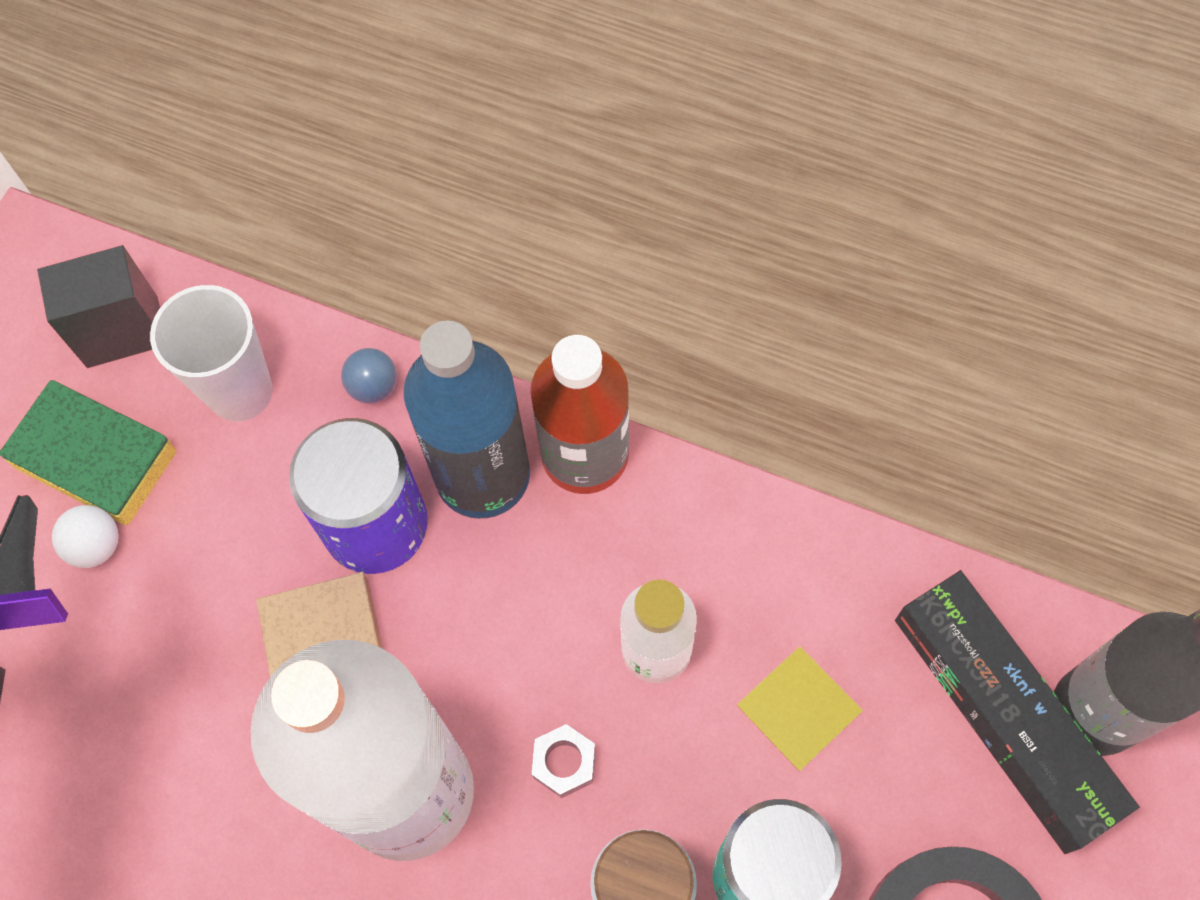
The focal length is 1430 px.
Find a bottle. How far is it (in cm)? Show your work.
Pixel: (467, 422)
Opposite edges: (414, 429), (518, 409)
Span in pixels = sqrt((518 - 414)^2 + (429 - 409)^2) = 106 px
Real span ≈ 6.4 cm
Depth = focal length * real span / span in pixels = 1430 * 6.4 / 106 = 86.3 cm
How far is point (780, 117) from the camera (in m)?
2.11
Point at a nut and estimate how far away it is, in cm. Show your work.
Pixel: (550, 744)
Opposite edges: (560, 797), (566, 725)
Span in pixels = sqrt((566 - 560)^2 + (797 - 725)^2) = 72 px
Real span ≈ 4.5 cm
Depth = focal length * real span / span in pixels = 1430 * 4.5 / 72 = 89.4 cm
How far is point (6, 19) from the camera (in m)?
2.20
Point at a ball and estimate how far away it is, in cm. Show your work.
Pixel: (368, 375)
Opposite edges: (369, 348), (369, 403)
Span in pixels = 403 - 348 = 55 px
Real span ≈ 3.9 cm
Depth = focal length * real span / span in pixels = 1430 * 3.9 / 55 = 101.4 cm
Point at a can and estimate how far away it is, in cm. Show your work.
Pixel: (359, 495)
Opposite edges: (309, 521), (410, 471)
Span in pixels = sqrt((410 - 309)^2 + (521 - 471)^2) = 113 px
Real span ≈ 7.0 cm
Depth = focal length * real span / span in pixels = 1430 * 7.0 / 113 = 88.6 cm
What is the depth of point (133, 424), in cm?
100.4
